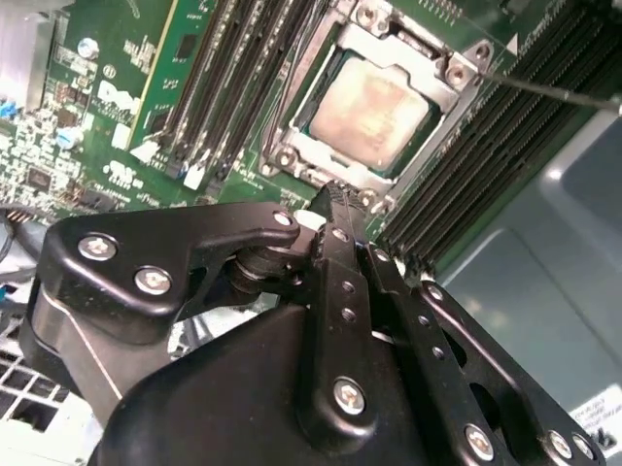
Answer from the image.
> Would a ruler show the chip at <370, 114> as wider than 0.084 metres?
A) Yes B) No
B
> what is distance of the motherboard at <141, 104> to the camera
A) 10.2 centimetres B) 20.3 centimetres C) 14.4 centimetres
C
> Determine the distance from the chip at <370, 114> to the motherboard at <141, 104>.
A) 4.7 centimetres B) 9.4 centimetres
B
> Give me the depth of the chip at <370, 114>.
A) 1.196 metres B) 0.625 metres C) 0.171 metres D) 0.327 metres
C
